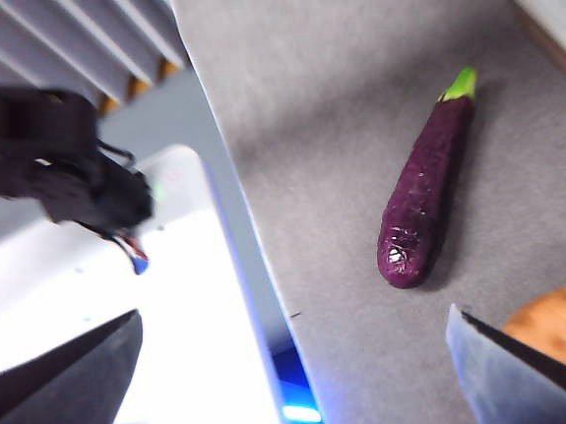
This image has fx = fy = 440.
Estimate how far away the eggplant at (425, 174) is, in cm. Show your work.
True size ≈ 15.1 cm
Edges: (398, 287), (445, 91)
Size in the image = √((445 − 398)² + (287 − 91)²) = 202 px
Depth = focal length × true size ÷ size in the image = 440 × 15.1 ÷ 202 = 32.9 cm
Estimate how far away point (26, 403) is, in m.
0.078
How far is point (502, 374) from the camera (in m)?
0.100
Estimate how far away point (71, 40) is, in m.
1.427
